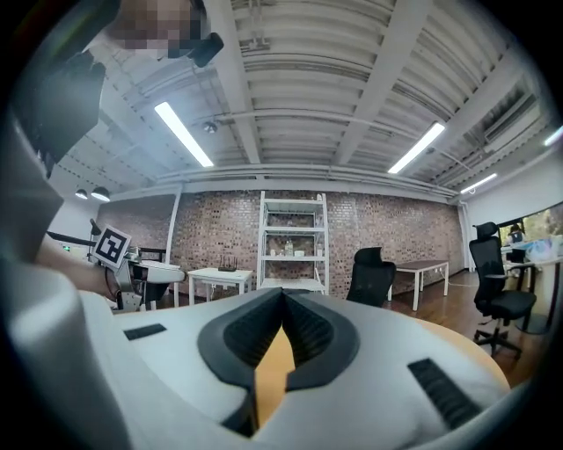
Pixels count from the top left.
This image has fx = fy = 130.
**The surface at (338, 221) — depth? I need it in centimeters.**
218.6

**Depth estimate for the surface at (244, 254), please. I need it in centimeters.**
208.2

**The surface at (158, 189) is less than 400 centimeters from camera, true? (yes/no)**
yes

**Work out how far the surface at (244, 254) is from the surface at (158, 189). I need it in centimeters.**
264.9

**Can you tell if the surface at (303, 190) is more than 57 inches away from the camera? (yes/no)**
yes

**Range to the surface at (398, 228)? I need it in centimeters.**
211.0

